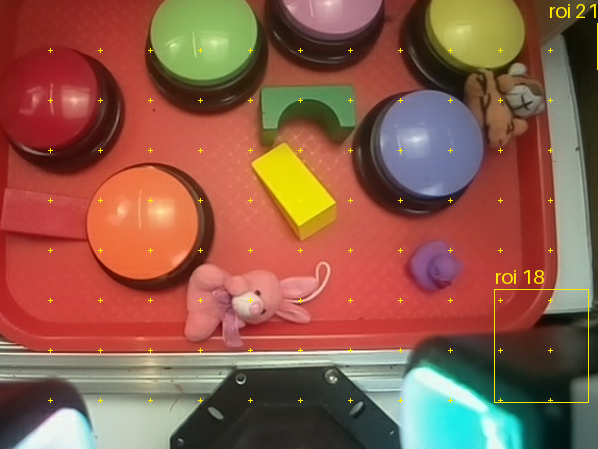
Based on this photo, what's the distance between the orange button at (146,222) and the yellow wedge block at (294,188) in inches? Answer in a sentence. The actual distance between the orange button at (146,222) and the yellow wedge block at (294,188) is close to 3.9 inches.
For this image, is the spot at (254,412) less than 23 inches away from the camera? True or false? True.
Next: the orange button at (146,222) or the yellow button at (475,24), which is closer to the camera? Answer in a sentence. Looking at the orange button at (146,222) and the yellow button at (475,24), what sits nearer the lens is the orange button.
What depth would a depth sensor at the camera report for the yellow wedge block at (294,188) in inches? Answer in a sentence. Along the camera's viewing axis, the yellow wedge block at (294,188) is 11.0 inches out.
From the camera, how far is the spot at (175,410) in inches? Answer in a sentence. In camera coordinates, the spot at (175,410) has a depth of 10.5 inches.
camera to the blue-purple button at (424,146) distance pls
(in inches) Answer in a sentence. The blue-purple button at (424,146) has a depth from the camera of 10.9 inches.
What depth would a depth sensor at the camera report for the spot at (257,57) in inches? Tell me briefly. The spot at (257,57) sits 11.1 inches from the camera.
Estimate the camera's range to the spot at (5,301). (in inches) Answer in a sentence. The spot at (5,301) lies at roughly 10.2 inches from the camera.
